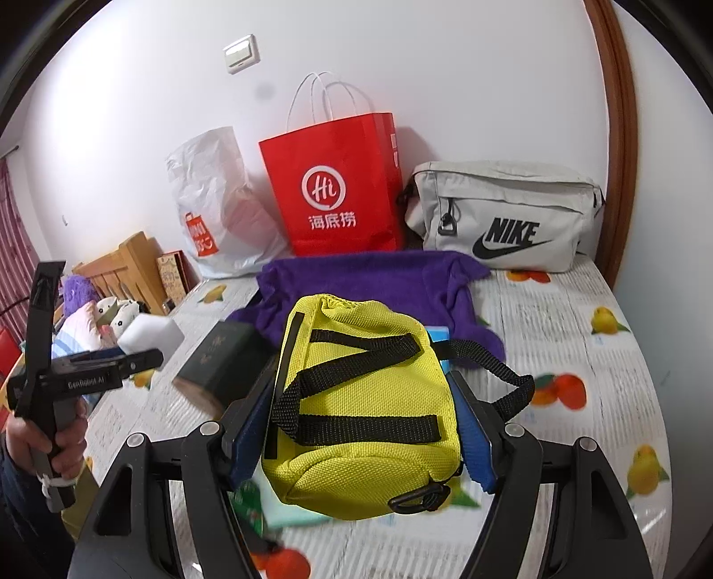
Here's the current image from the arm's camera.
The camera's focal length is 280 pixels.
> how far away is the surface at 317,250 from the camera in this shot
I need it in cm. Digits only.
54.9
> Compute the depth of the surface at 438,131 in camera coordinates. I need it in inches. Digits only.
17.7
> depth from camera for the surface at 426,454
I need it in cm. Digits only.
7.7
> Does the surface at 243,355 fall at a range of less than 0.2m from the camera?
No.
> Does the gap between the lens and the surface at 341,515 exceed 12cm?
No.
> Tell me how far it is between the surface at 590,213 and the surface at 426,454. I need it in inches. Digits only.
19.8
